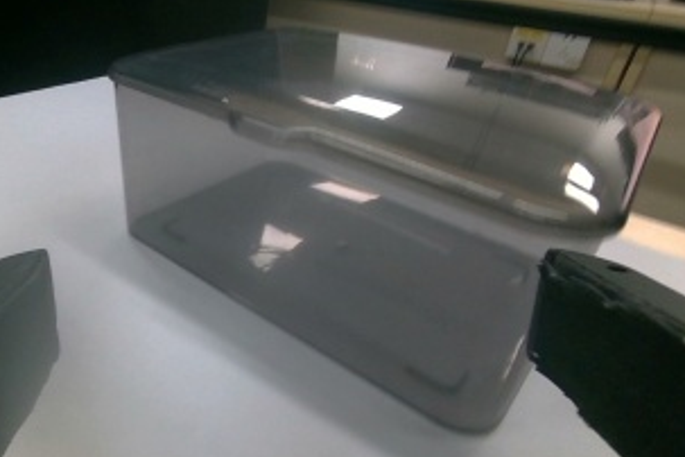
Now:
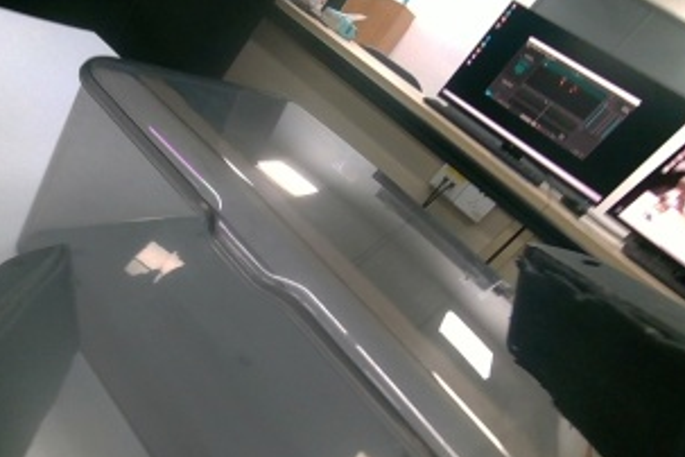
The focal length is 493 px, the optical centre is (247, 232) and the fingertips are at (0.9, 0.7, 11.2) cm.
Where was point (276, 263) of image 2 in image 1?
[292, 123]
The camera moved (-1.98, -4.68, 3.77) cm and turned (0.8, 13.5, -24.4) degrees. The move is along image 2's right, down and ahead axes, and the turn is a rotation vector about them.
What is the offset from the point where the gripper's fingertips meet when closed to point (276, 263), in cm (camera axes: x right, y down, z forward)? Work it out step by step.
Match in image 1: (292, 123)
Lens distortion: small
With the camera's turn undone = (292, 123) rotated by (-0.8, -13.5, 24.4) degrees = (218, 134)
Disparity in y = 134 - 263 = -129 px
Pixels from centre = 134 - 232 = -98 px
Depth = (focal length * move down - pixels from centre * move ahead) / disparity = (493 * (-4.68) - (-98) * 3.77) / (-129) = (-2307.24 - (-369.46)) / (-129) = -1937.78 / (-129) = 15.0 cm
Right of the camera = (x - centre x) * depth / focal length = (276 - 247) * 15.0 / 493 = 0.9 cm
Down from the camera = (y - centre y) * depth / focal length = (263 - 232) * 15.0 / 493 = 0.9 cm
Offset = (right, down, depth) - fingertips = (0.9, 0.9, 15.0) - (0.9, 0.7, 11.2) = (0.0, 0.2, 3.8) cm
Between the fingers? no
